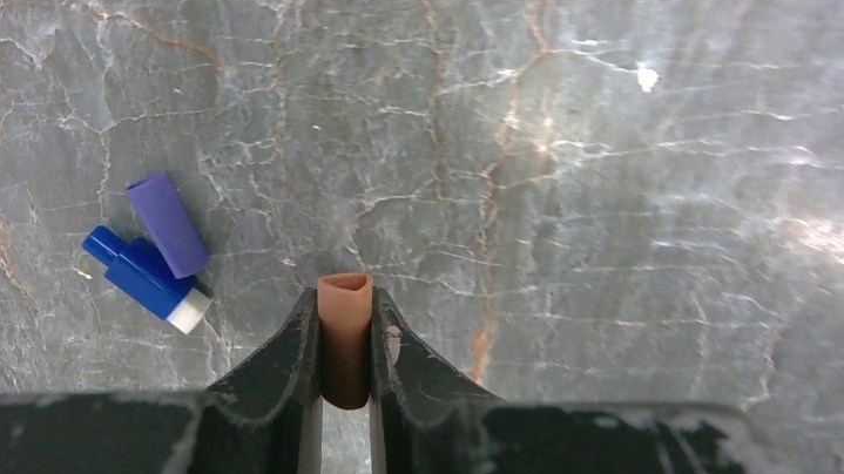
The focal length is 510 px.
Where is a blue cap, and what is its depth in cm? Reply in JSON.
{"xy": [157, 205], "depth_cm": 14.3}
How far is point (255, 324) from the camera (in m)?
0.17
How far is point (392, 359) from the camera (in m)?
0.09
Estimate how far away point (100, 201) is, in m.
0.15
